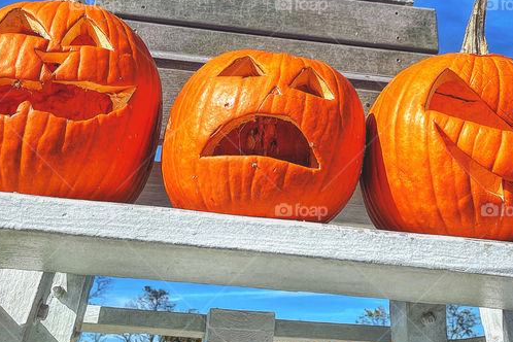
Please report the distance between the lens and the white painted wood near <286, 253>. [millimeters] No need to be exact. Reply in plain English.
Around 710 mm.
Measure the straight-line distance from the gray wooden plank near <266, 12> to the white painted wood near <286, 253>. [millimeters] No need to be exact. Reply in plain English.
approx 730 mm
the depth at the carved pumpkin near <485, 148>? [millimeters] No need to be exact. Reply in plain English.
872 mm from the camera.
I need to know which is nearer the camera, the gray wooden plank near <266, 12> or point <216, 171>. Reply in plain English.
Should be point <216, 171>.
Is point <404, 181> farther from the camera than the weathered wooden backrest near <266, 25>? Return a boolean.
false
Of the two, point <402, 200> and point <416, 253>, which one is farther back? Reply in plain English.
Point <402, 200> is further.
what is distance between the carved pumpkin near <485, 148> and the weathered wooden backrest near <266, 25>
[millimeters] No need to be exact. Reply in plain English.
Looks like 593 mm.
